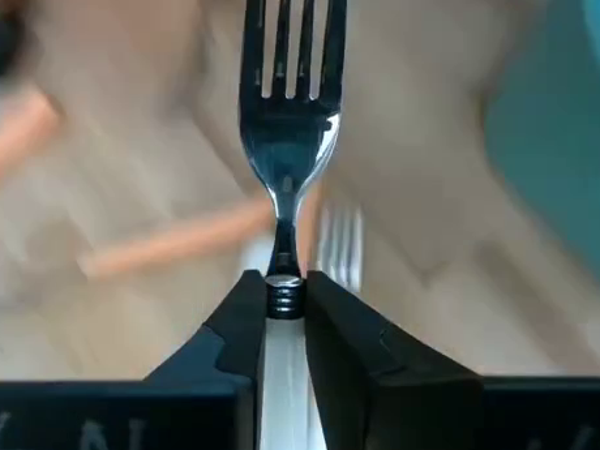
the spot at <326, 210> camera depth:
22.4 cm
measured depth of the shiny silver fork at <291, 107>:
9.8 cm
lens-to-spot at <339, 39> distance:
9.8 cm
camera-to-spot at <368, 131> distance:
22.7 cm
